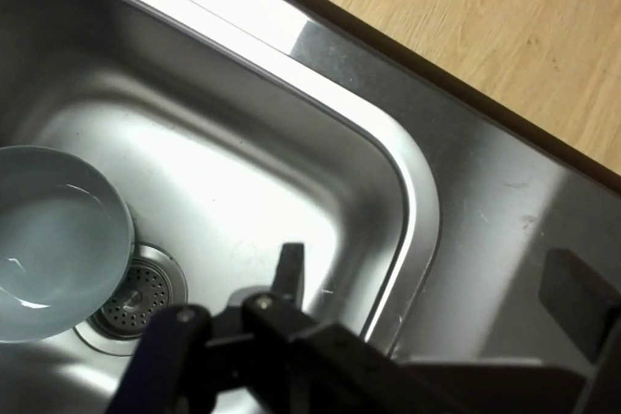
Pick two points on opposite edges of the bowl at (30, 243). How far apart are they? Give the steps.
True span ≈ 18.3 cm
Edge pixels: (36, 146), (36, 340)
Span in pixels = 340 - 146 = 194 px
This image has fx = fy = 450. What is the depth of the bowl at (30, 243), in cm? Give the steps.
Depth = focal length × true span / span in pixels = 450 × 18.3 / 194 = 42.4 cm
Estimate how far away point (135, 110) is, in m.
0.51
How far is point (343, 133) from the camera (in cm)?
41.2
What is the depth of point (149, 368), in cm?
9.1
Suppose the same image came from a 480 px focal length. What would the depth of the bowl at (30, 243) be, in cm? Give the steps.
Depth = focal length × true span / span in pixels = 480 × 18.3 / 194 = 45.3 cm
